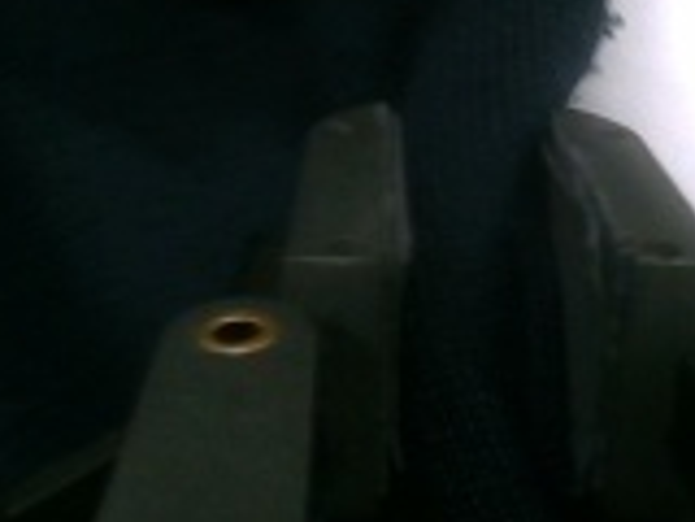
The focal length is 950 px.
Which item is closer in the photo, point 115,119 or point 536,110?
point 536,110

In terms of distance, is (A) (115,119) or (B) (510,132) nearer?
(B) (510,132)

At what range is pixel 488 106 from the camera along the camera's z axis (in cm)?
9.7

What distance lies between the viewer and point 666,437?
7.8cm

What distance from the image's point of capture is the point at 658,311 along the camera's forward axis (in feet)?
0.242

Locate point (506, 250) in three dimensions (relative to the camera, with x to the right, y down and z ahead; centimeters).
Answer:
(1.5, -0.1, 9.2)

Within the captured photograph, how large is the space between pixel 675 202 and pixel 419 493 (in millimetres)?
34

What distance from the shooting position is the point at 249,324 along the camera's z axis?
0.236 ft

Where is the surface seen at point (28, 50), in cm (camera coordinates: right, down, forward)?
(-4.9, -3.2, 14.4)

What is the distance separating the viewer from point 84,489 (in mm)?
67

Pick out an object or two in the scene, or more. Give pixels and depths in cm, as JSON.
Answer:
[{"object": "knit", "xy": [493, 141], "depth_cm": 9.5}]

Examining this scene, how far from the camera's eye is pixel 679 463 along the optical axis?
77mm

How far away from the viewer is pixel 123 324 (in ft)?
0.397

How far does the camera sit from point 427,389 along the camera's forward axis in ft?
0.281

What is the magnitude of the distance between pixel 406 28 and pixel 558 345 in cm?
4.5

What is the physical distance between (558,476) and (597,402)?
1.0 cm
